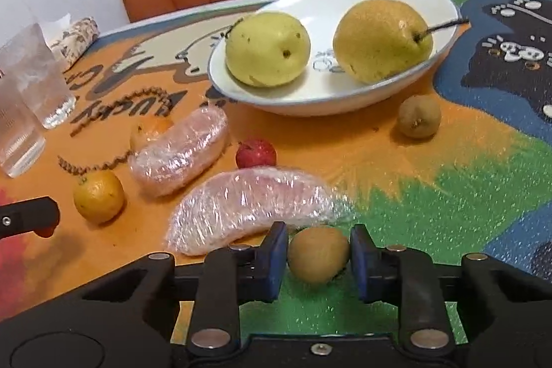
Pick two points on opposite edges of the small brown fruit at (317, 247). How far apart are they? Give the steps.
Physical span ≈ 2.2 cm
Edge pixels: (316, 226), (321, 284)
Apparent span = √((321 - 316)² + (284 - 226)²) = 58 px
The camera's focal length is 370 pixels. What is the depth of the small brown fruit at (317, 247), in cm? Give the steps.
Distance = focal length · physical span / apparent span = 370 · 2.2 / 58 = 14.0 cm
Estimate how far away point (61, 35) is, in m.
0.56
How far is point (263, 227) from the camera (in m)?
0.20
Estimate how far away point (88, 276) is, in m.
0.20
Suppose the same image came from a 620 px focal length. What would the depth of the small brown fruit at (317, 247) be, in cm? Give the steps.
Distance = focal length · physical span / apparent span = 620 · 2.2 / 58 = 23.5 cm
